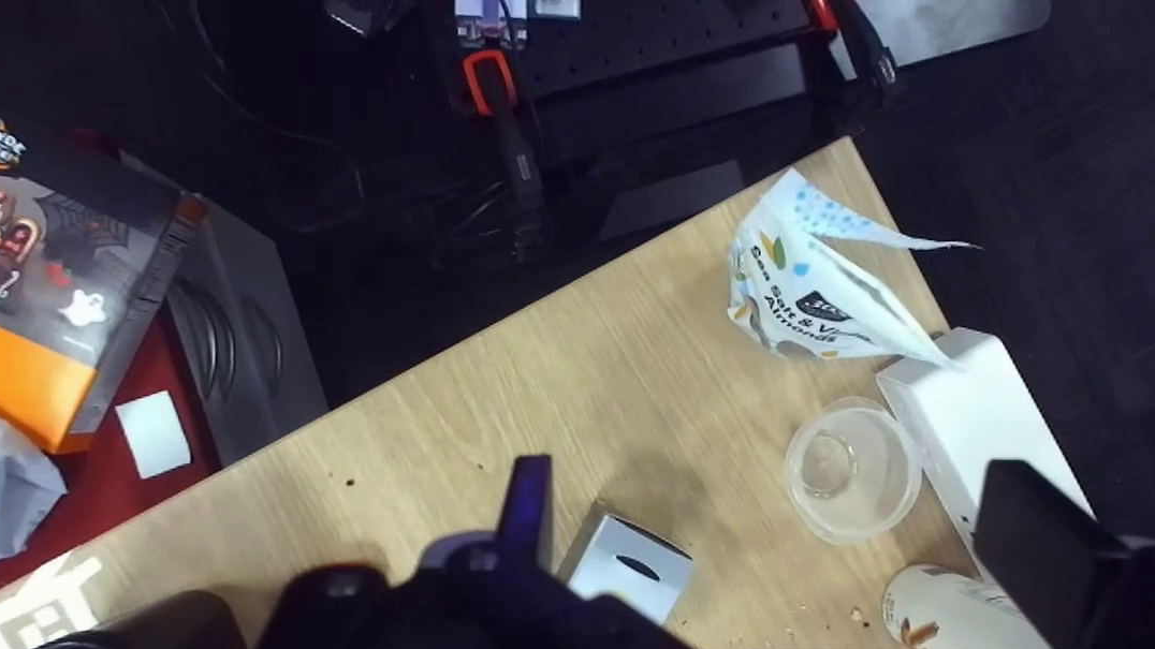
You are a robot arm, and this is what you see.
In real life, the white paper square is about seven centimetres long.
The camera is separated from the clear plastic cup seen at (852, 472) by fifty-eight centimetres.
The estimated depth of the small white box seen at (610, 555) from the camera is fifty-one centimetres.
